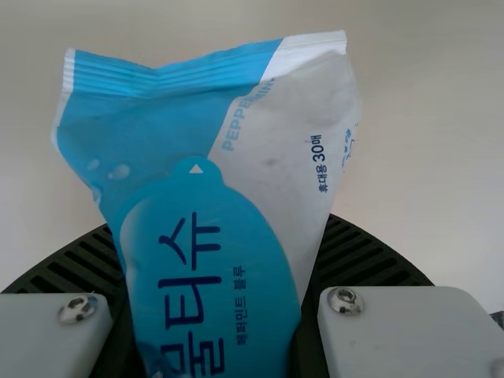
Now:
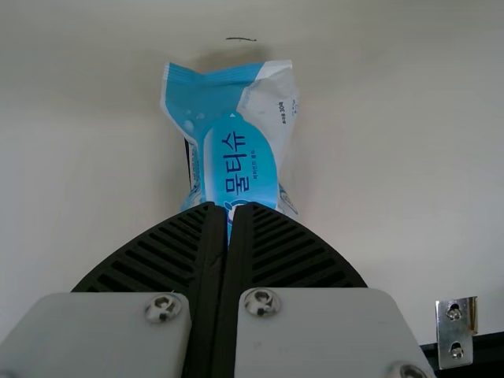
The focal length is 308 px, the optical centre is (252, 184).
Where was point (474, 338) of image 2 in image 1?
out of view
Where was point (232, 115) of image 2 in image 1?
moved
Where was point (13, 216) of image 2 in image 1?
[12, 260]
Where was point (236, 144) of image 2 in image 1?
moved
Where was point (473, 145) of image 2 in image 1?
[497, 150]
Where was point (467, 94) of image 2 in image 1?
[487, 99]
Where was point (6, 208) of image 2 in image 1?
[3, 251]
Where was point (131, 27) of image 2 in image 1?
[135, 46]
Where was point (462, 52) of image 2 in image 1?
[479, 56]
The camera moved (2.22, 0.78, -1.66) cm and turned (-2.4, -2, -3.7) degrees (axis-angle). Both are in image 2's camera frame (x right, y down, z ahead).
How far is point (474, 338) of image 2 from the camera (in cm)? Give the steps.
In image 1: out of view, so can't triangulate
Estimated depth ≈ 27.6 cm
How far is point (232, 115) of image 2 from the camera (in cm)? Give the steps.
In image 1: it moved, so can't triangulate
Estimated depth ≈ 17.6 cm
